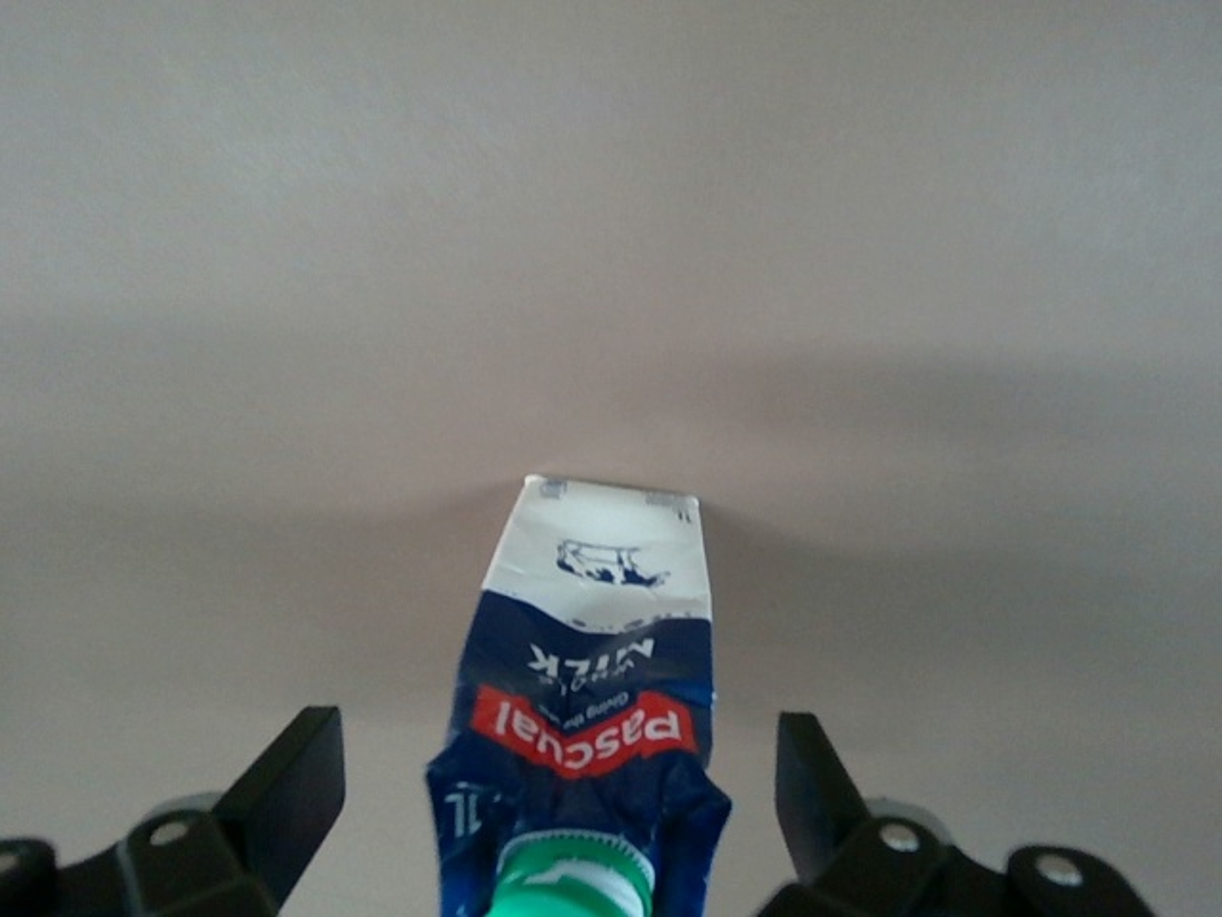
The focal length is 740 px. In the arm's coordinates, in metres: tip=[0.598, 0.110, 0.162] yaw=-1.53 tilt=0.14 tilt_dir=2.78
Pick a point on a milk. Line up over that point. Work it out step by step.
Milk: at (598, 719)
Spot straight below the gripper: (571, 705)
Gap right in the picture ≈ 0.007 m
Gap up in the picture ≈ -0.002 m
Picture right, in the arm's axes = (cos(yaw), sin(yaw)) = (cos(-1.53), sin(-1.53)) = (0.041, -0.999)
Picture up, in the arm's axes = (-sin(yaw), cos(yaw)) = (0.999, 0.041)
Move = gap right × picture right + gap up × picture up = 0.007 × (0.041, -0.999) + (-0.002) × (0.999, 0.041) = (-0.002, -0.007) m
Target = tip + move = (0.598, 0.110) + (-0.002, -0.007) = (0.596, 0.103) m
Length of the move = √((-0.002)² + (-0.007)²) = 0.007 m
Lined up before moving (within 0.02 m)? 0.007 < 0.02, so yes
